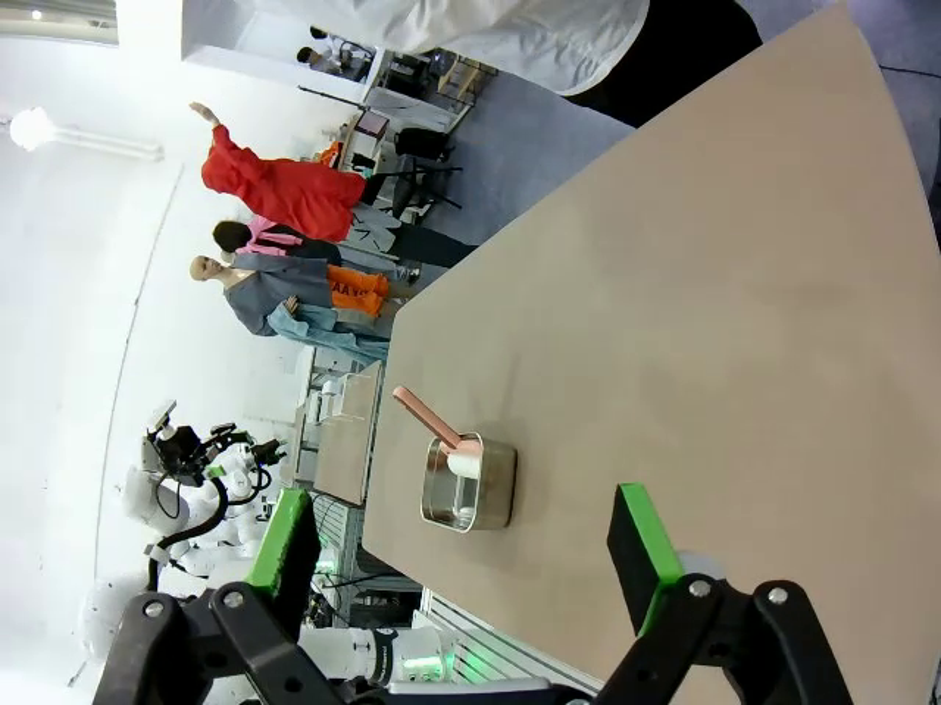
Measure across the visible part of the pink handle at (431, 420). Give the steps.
True span: about 10.6 cm
Opposite edges: (396, 388), (456, 444)
Span in the image = sqrt((456 - 396)^2 + (444 - 388)^2) = 82 px
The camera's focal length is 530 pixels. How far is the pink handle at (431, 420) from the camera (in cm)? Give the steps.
Distance = focal length * true span / span in the image = 530 * 10.6 / 82 = 68.5 cm
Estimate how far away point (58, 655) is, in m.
3.266
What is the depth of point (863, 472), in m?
0.272
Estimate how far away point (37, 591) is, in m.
3.372
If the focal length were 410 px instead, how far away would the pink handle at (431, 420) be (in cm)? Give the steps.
Distance = focal length * true span / span in the image = 410 * 10.6 / 82 = 53.0 cm
